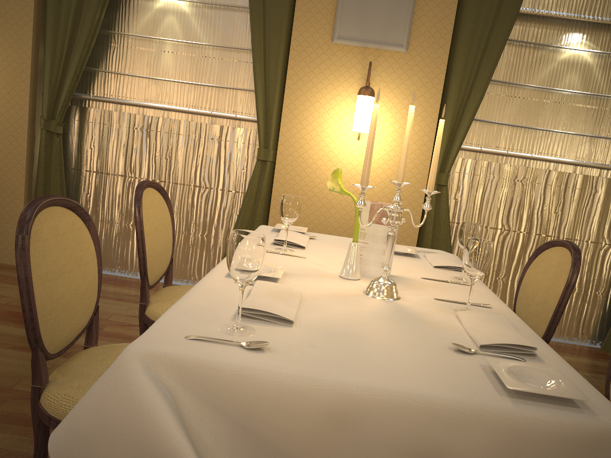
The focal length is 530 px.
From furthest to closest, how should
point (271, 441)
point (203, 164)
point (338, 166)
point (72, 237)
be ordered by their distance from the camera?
point (203, 164) → point (338, 166) → point (72, 237) → point (271, 441)

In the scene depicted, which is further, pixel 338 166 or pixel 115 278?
pixel 115 278

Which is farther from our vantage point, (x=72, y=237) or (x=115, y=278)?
(x=115, y=278)

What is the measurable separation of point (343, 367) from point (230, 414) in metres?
0.25

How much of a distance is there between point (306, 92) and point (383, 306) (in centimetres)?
245

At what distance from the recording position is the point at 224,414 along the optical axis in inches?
41.2

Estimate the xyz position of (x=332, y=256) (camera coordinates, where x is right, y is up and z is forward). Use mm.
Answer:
(113, -113, 2201)

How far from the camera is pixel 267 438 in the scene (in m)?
1.04

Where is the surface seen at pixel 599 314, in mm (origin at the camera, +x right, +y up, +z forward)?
(2201, -641, 3963)

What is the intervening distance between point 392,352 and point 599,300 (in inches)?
134

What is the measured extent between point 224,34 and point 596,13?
2611mm

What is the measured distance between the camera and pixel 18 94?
3.84 metres

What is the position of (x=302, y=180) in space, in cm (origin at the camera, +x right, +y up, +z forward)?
(-2, 35, 379)

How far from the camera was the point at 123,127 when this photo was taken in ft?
13.2

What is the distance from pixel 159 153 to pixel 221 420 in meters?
3.25

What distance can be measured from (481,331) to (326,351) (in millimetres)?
494

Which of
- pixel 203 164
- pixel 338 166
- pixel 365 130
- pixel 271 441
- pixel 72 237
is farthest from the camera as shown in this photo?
pixel 203 164

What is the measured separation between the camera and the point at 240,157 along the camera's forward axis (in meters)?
3.99

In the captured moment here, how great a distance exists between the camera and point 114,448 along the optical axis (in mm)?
983

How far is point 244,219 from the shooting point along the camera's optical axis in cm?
389

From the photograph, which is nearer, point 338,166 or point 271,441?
point 271,441

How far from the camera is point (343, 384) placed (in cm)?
103

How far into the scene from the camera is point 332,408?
3.33 ft
